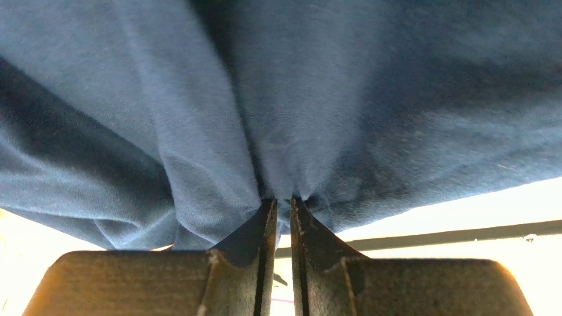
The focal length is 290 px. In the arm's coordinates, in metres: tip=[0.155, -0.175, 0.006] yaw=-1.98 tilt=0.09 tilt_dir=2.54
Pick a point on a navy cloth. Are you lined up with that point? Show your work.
Navy cloth: pixel (192, 108)
Going straight down, the gripper lands at: (283, 191)
Error right in the picture ≈ -0.031 m
Error up in the picture ≈ 0.064 m
Picture right, in the arm's axes = (cos(yaw), sin(yaw)) = (cos(-1.98), sin(-1.98)) = (-0.398, -0.917)
Picture up, in the arm's axes = (-sin(yaw), cos(yaw)) = (0.917, -0.398)
Move = error right · picture right + error up · picture up = -0.031 · (-0.398, -0.917) + 0.064 · (0.917, -0.398) = (0.071, 0.003) m
Goal = tip + move = (0.155, -0.175) + (0.071, 0.003) = (0.226, -0.172) m
Distance to move = √(0.071² + 0.003²) = 0.071 m
Lined up (within 0.02 m)? 0.071 ≥ 0.02, so no
